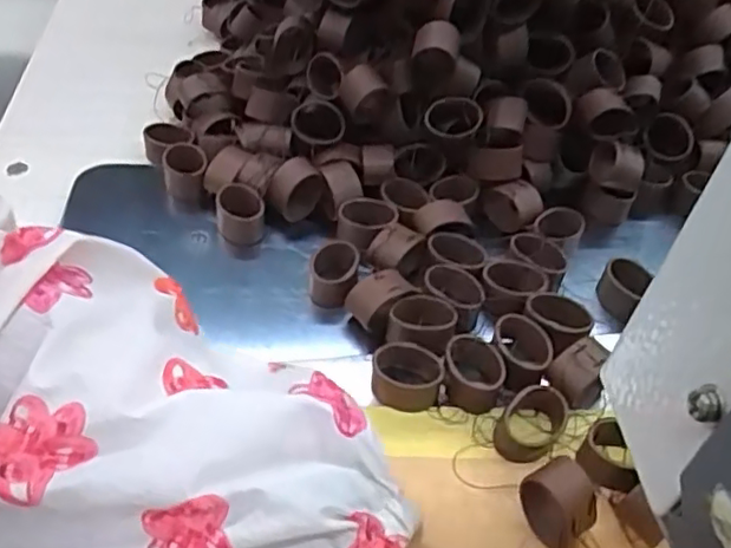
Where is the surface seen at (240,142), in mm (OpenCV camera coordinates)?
(-75, -79, 424)

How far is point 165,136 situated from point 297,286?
5.41 inches

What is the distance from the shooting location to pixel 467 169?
415 mm

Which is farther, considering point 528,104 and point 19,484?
point 528,104

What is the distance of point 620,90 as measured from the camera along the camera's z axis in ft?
1.41

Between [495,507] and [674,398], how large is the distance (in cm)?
15.6

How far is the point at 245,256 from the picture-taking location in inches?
14.96

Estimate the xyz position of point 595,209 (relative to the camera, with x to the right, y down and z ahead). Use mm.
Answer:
(134, -38, 422)

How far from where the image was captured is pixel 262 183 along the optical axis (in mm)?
393

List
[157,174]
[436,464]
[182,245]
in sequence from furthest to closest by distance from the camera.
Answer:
[157,174] → [182,245] → [436,464]

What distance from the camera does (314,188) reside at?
1.293 feet

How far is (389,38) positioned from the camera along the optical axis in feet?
1.41

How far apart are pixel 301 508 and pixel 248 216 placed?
0.21 meters

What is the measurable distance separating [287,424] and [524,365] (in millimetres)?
139

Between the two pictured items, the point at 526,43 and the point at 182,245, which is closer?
the point at 182,245

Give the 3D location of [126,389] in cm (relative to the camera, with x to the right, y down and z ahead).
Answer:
(-7.7, 3.7, 22.5)

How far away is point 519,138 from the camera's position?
0.41 meters

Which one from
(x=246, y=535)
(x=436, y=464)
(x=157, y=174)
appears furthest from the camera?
(x=157, y=174)

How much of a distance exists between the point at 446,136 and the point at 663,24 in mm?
173

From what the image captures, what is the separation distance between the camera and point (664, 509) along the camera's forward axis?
0.541ft

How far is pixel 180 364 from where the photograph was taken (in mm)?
249

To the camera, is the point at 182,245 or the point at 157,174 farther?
the point at 157,174

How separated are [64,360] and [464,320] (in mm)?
185
